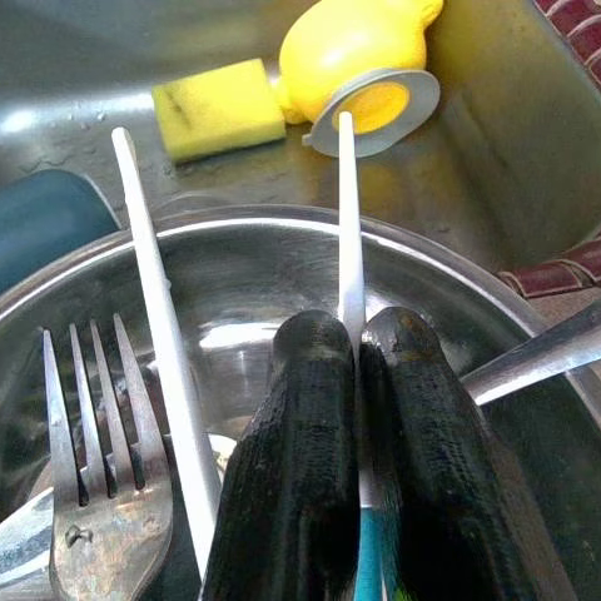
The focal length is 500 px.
The yellow sponge less wide than 0.04 m? no
Which is at less depth: the thin white stick @ (170,362) or the yellow sponge? Answer in a sentence. Between the yellow sponge and the thin white stick @ (170,362), the nearer to the camera turns out to be the thin white stick.
How far would I have to move to get from the fork @ (113,525) to the yellow sponge @ (220,109) in a straight line in m? Answer in a sentence. Measured in 3D, the distance from the fork @ (113,525) to the yellow sponge @ (220,109) is 0.328 m.
